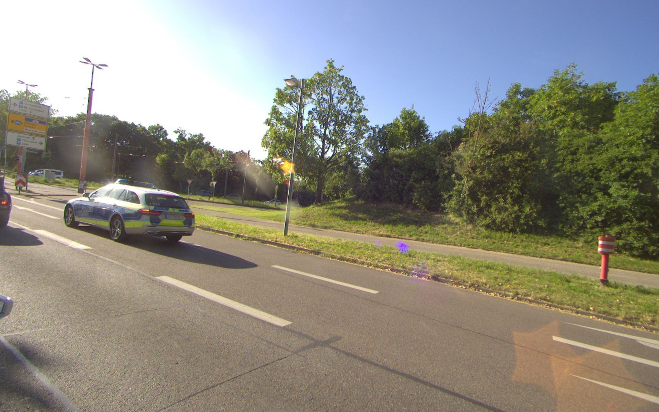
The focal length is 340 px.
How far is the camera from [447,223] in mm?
18681

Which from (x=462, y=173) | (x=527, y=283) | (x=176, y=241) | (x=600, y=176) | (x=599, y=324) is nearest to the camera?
(x=599, y=324)

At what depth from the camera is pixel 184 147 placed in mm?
78335

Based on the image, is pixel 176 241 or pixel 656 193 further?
pixel 656 193

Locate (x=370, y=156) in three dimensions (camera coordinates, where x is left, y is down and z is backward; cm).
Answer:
(-287, -411, -2476)

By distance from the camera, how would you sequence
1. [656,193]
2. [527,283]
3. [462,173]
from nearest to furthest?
[527,283] < [656,193] < [462,173]

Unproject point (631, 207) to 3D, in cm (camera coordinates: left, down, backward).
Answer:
(-1232, -30, -1389)

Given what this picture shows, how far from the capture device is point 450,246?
1571 cm

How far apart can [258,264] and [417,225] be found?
41.4ft

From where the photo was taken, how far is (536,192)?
1708 cm

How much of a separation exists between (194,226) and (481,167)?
15716 mm

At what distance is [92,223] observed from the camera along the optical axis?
32.3ft

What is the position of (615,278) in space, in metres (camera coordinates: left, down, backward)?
(-8.70, 1.87, -10.35)

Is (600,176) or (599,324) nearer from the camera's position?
(599,324)

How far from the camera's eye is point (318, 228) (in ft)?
67.1

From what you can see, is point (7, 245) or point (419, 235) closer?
point (7, 245)

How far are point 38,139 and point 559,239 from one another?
3419 cm

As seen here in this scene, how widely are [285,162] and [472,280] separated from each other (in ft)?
59.8

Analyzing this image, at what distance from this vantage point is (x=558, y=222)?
16318 mm

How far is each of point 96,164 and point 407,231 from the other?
71.3 metres

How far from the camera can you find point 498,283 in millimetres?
8689

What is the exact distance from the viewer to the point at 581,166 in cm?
1593

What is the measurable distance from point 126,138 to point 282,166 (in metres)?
59.4
